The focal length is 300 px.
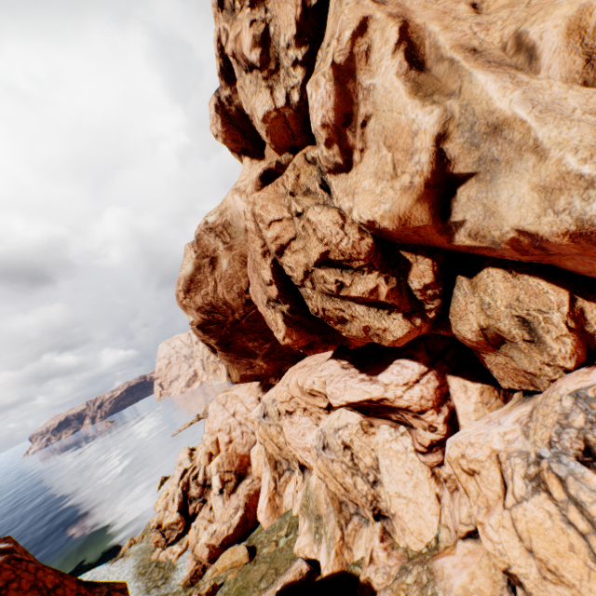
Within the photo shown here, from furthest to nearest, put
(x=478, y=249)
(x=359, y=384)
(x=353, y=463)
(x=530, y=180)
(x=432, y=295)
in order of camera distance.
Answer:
1. (x=353, y=463)
2. (x=359, y=384)
3. (x=432, y=295)
4. (x=478, y=249)
5. (x=530, y=180)

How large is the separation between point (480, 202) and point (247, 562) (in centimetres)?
2834

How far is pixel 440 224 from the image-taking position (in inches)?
306

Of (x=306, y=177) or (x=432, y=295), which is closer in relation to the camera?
(x=432, y=295)

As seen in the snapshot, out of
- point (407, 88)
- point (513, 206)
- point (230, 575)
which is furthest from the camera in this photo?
point (230, 575)

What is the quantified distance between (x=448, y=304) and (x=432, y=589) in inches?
354

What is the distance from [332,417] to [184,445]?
181 ft

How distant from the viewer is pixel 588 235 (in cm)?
472

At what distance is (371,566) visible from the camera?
15.2 meters

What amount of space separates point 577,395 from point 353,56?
9946mm

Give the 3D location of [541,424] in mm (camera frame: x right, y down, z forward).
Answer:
(6036, 3128, 7387)

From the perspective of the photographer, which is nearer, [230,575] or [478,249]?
[478,249]

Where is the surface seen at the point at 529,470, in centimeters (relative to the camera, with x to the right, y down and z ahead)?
(548, 409, 705)

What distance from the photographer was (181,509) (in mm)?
32656

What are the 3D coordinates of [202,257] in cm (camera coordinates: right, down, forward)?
(-740, -314, 2311)

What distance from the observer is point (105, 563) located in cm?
3366

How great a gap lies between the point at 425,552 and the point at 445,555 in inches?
216

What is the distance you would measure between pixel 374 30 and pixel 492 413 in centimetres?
1422

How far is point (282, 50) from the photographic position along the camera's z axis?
12.0 meters

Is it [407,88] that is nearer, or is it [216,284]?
[407,88]

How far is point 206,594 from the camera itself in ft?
67.9

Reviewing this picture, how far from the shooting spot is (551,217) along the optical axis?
4.92 m

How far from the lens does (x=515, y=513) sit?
724 cm
